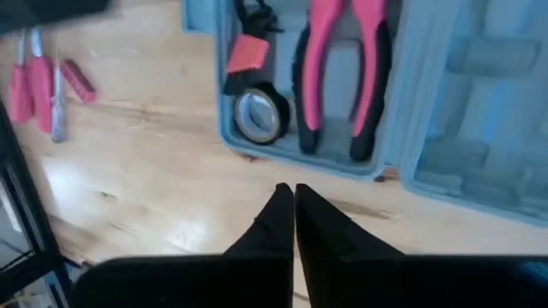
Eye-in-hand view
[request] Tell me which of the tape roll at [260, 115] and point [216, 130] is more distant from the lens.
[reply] point [216, 130]
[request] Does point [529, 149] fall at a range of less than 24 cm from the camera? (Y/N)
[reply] Y
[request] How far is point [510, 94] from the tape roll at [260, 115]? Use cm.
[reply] 14.7
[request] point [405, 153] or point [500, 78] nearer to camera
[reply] point [500, 78]
